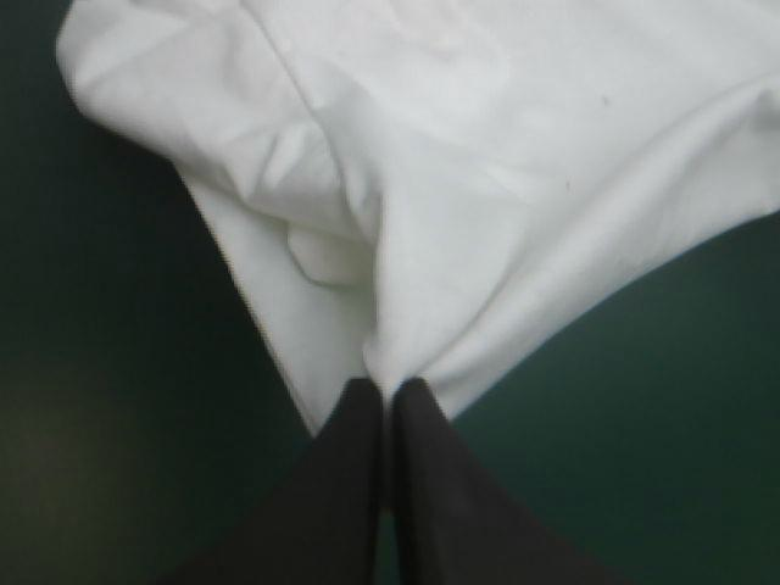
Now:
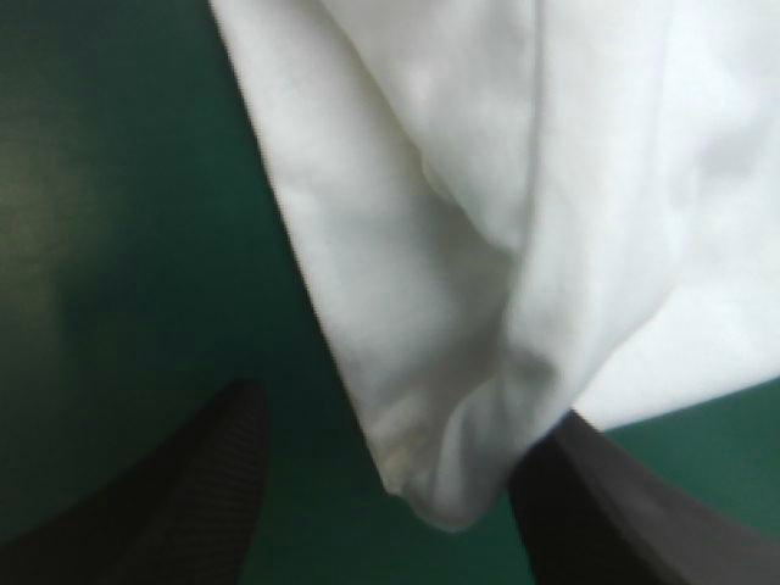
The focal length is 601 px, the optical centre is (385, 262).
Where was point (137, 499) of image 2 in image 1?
on the gripper
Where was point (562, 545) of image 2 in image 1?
on the gripper
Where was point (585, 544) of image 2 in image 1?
on the gripper
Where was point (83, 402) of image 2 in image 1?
out of view
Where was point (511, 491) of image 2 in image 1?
on the gripper
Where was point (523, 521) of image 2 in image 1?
on the gripper
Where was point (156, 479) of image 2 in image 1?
on the gripper
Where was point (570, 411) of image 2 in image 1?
on the gripper
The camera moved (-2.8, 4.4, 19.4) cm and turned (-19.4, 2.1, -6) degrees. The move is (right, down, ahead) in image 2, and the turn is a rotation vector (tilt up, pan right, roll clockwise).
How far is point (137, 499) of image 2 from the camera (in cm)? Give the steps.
Same point in image 1: it moves with the camera, so can't triangulate
Depth ≈ 7.5 cm
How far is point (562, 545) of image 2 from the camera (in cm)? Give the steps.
Same point in image 1: it moves with the camera, so can't triangulate
Depth ≈ 8.9 cm
